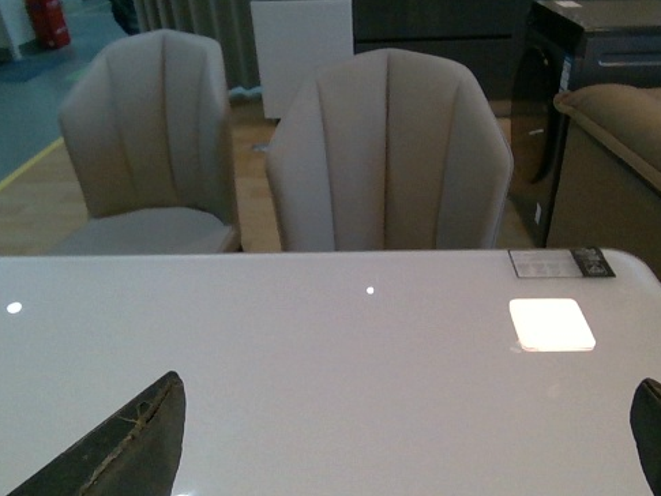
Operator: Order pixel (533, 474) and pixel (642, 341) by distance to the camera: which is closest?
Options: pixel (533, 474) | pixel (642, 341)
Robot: pixel (533, 474)
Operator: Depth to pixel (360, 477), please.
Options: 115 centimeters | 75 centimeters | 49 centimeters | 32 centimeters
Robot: 49 centimeters
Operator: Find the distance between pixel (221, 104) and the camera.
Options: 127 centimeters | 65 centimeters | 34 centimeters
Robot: 127 centimeters
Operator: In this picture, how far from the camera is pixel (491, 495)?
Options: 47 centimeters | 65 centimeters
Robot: 47 centimeters
